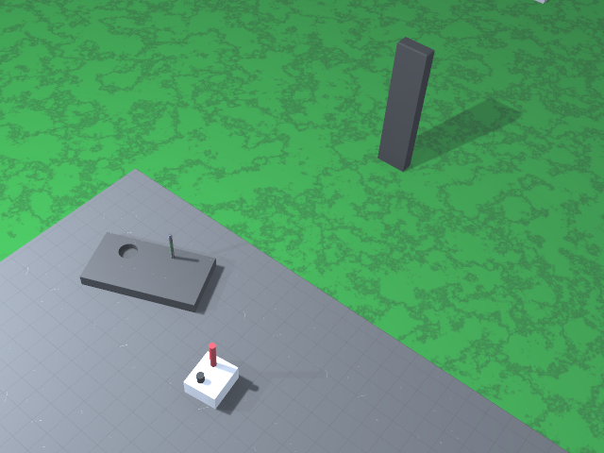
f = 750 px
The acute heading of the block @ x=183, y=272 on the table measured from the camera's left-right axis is 15°.
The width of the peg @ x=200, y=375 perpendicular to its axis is 0.01 meters.
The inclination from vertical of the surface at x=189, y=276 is 90°.
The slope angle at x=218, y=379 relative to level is 0°.
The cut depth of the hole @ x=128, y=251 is 0.01 meters.
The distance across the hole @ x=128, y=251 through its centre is 0.03 meters.
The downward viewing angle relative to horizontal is 47°.
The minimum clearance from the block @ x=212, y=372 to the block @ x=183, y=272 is 0.09 meters.
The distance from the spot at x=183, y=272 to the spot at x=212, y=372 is 0.20 meters.
